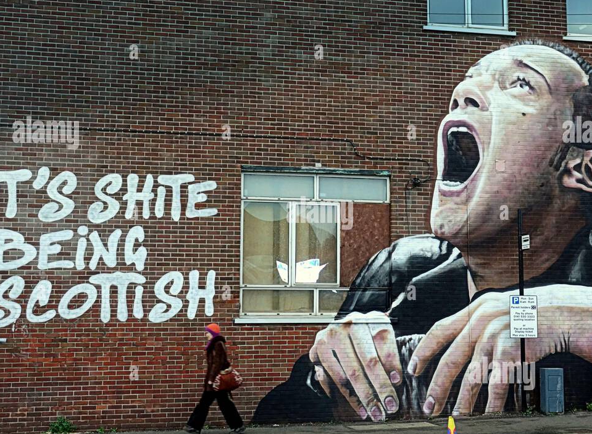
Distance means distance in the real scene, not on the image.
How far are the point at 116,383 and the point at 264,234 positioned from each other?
11.2 ft

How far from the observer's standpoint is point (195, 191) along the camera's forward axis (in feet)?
46.6

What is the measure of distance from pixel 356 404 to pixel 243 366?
6.66ft

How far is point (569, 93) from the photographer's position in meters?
15.8

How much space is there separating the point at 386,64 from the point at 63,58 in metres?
5.44

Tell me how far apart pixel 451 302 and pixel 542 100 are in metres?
4.12

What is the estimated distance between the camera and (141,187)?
14.1m

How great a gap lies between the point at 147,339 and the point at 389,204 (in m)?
4.71

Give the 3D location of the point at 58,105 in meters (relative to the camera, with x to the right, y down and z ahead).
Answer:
(-3.80, -1.78, 14.00)

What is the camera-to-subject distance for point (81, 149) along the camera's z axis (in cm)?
1397

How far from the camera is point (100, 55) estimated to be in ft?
46.6

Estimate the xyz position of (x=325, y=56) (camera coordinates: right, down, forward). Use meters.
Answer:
(0.50, -2.76, 14.97)

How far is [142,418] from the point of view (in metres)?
13.6

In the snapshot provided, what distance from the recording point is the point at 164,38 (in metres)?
14.4

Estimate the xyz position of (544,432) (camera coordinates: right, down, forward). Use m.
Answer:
(3.72, 3.22, 12.74)

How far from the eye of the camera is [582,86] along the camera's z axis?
52.2 feet

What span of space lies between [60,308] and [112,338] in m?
0.92

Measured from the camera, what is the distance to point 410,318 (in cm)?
1475
